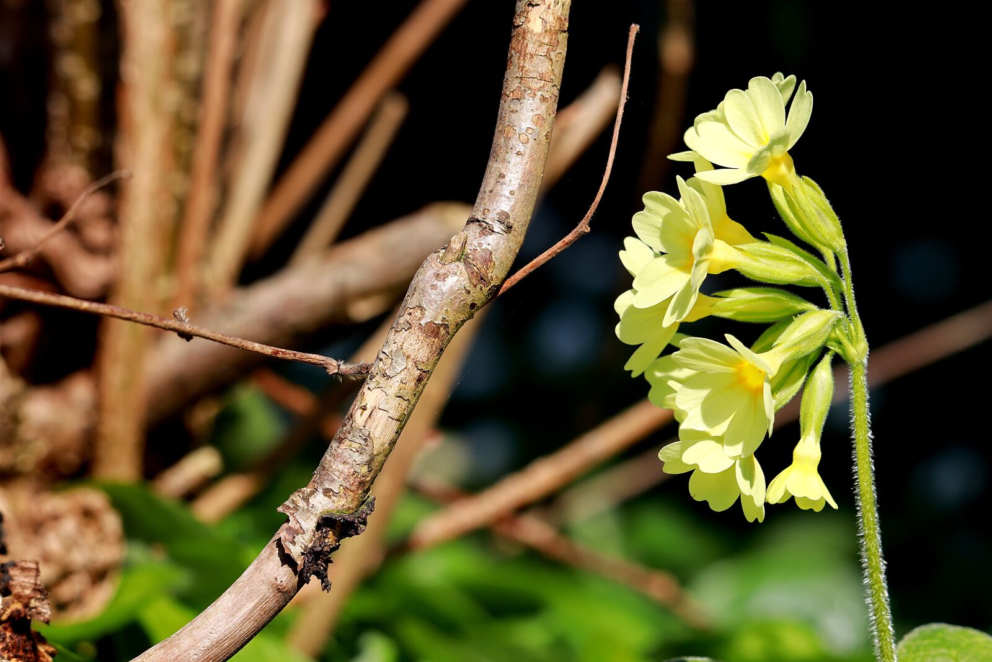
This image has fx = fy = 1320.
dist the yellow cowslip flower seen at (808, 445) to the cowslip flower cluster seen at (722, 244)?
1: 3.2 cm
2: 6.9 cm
1
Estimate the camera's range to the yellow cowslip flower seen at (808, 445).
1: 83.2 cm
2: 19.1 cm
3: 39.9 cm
2
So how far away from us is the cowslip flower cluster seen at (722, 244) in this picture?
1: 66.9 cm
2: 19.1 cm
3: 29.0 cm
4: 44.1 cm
2
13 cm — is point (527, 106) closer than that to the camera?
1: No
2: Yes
1
